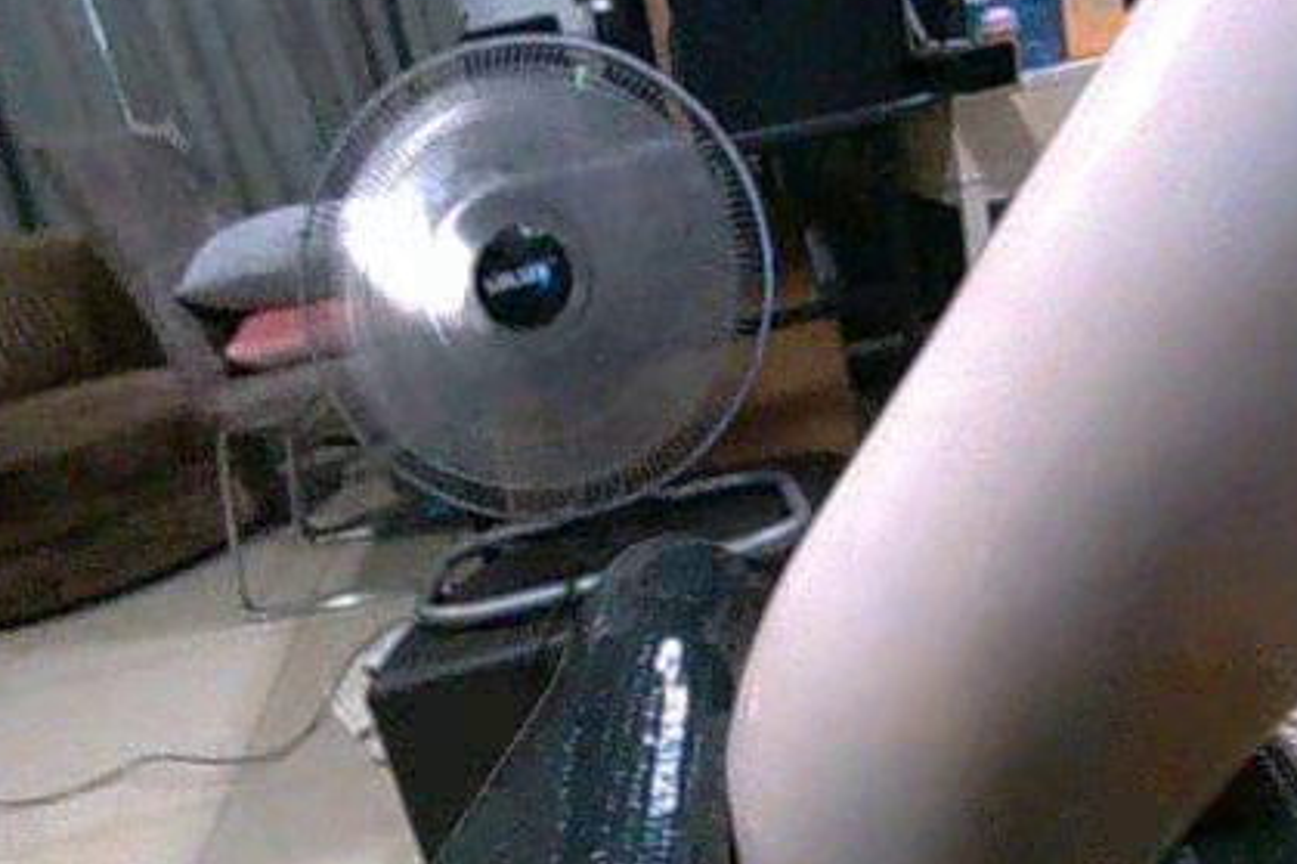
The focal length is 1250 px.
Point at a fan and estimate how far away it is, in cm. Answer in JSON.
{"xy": [537, 261], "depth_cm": 107.9}
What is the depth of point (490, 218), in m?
1.089
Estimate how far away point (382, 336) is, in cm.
109.2
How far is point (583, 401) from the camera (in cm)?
109.9
